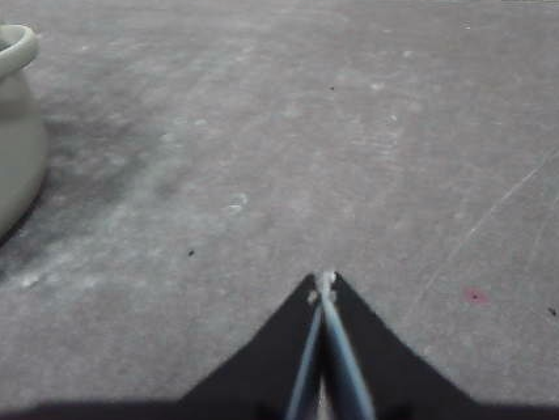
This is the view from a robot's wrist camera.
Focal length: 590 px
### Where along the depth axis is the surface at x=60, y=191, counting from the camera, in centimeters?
41.4 cm.

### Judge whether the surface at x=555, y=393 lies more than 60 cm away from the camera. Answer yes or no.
No.

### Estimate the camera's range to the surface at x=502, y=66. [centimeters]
52.9 cm.

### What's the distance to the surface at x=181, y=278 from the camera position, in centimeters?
33.1 cm.

